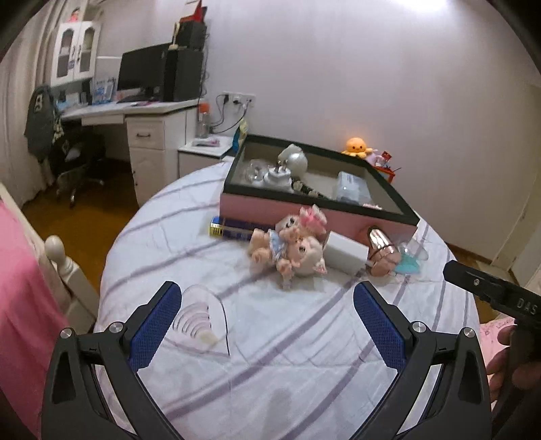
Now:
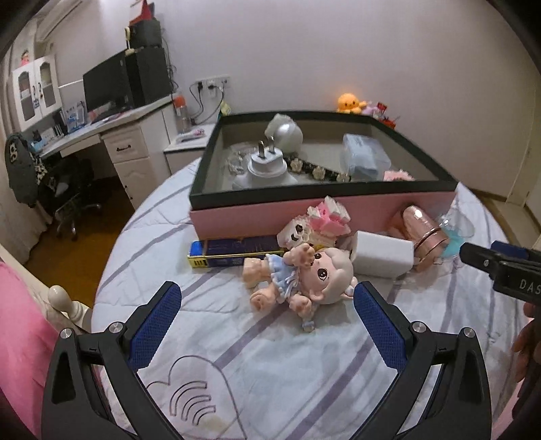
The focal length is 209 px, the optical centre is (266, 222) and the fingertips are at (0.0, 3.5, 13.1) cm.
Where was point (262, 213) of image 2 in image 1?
[268, 208]
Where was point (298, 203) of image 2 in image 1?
[294, 207]
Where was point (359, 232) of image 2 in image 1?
[331, 232]
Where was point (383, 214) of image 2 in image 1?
[354, 228]
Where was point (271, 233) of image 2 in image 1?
[271, 223]
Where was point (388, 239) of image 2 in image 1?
[351, 242]
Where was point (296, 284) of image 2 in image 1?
[283, 253]
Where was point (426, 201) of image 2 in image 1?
[390, 227]
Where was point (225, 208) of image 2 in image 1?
[245, 197]
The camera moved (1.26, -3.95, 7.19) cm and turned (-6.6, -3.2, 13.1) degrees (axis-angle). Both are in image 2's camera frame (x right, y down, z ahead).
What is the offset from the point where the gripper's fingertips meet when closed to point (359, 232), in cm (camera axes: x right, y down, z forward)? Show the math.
In image 1: (331, 232)
Lens distortion: small
With the camera's turn undone = (331, 232) rotated by (6.6, 3.2, -13.1) degrees = (342, 191)
Shift in y = 191 - 232 = -41 px
Pixels from centre = 191 - 222 = -31 px
Depth = (focal length * move down - pixels from centre * move ahead) / shift = (209 * (-3.95) - (-31) * 7.19) / (-41) = (-825.55 - (-222.89)) / (-41) = -602.66 / (-41) = 14.7 cm
Right of the camera ≈ 7.1 cm
Down from the camera ≈ 0.7 cm
From the fingertips = (right, down, depth) - fingertips = (7.1, 0.7, 14.7) - (0.0, 3.5, 13.1) = (7.1, -2.8, 1.6) cm
Would closing now pinch that exact spot? no
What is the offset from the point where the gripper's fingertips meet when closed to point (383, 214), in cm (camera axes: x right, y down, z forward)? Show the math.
In image 1: (354, 228)
Lens distortion: large, but it mostly cancels out here
With the camera's turn undone = (354, 228) rotated by (6.6, 3.2, -13.1) degrees = (365, 182)
Shift in y = 182 - 214 = -32 px
Pixels from centre = 182 - 222 = -40 px
Depth = (focal length * move down - pixels from centre * move ahead) / shift = (209 * (-3.95) - (-40) * 7.19) / (-32) = (-825.55 - (-287.6)) / (-32) = -537.95 / (-32) = 16.8 cm
Right of the camera ≈ 10.7 cm
Down from the camera ≈ -0.8 cm
From the fingertips = (right, down, depth) - fingertips = (10.7, -0.8, 16.8) - (0.0, 3.5, 13.1) = (10.7, -4.3, 3.7) cm
Would closing now pinch that exact spot? no
